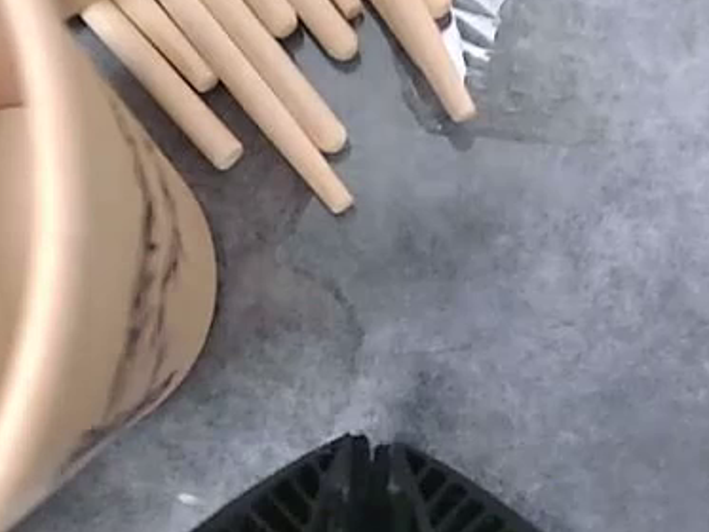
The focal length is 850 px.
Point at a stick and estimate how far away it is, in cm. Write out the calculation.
Position in the image: (132, 48)
Edge pixels: (91, 5), (234, 162)
Size in the image = √((234 − 91)² + (162 − 5)²) = 212 px
Physical size ≈ 3.7 cm
Depth = focal length × physical size / size in the image = 850 × 3.7 / 212 = 14.8 cm
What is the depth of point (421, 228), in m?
0.15
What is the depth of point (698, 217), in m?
0.15
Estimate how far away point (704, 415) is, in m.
0.14
